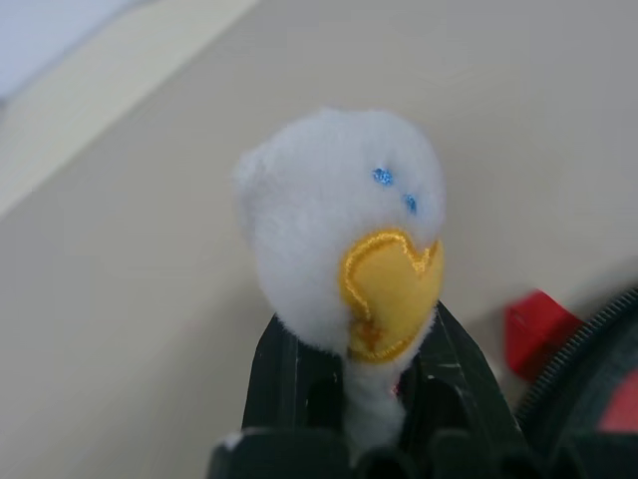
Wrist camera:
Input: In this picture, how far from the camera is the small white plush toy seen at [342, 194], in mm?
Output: ~63 millimetres
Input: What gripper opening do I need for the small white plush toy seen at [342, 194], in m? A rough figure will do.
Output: ~0.03 metres
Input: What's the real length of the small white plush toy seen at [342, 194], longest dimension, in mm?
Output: ~49 millimetres
